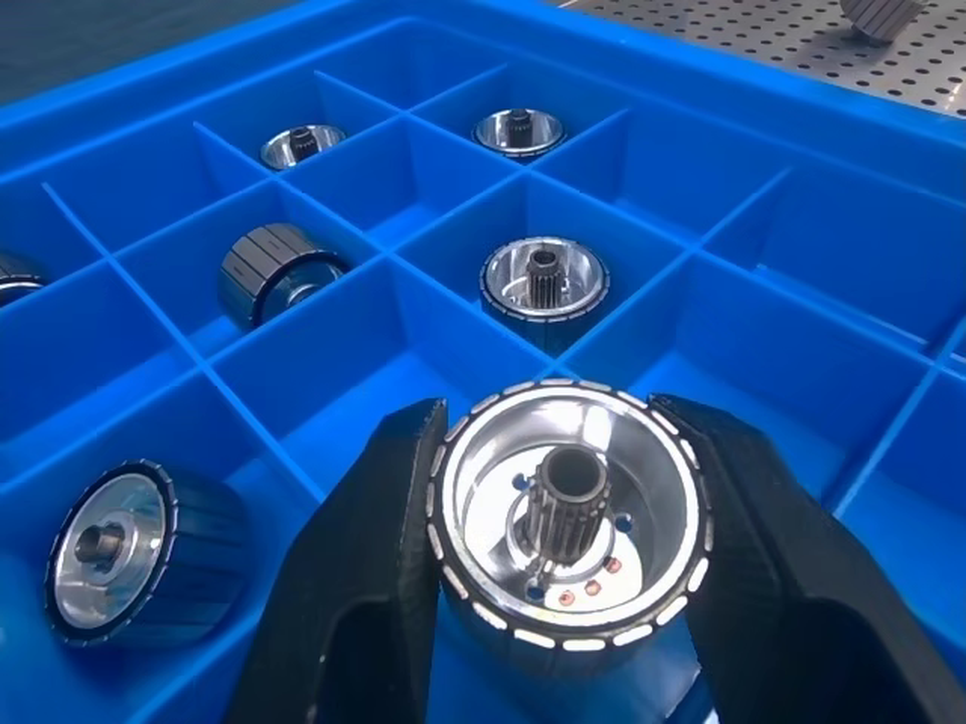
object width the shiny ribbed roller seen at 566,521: 36 mm
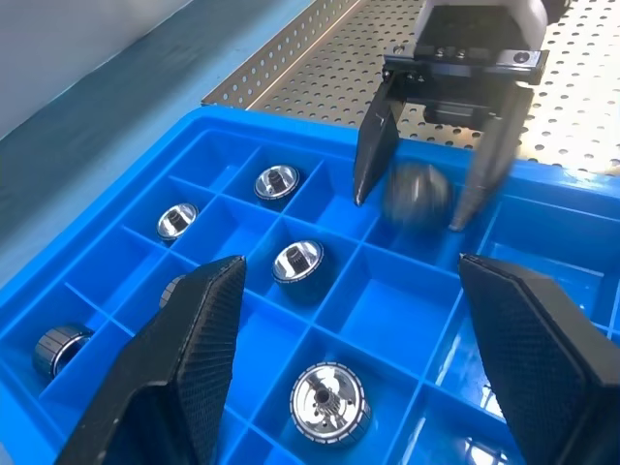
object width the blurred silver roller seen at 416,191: 36 mm
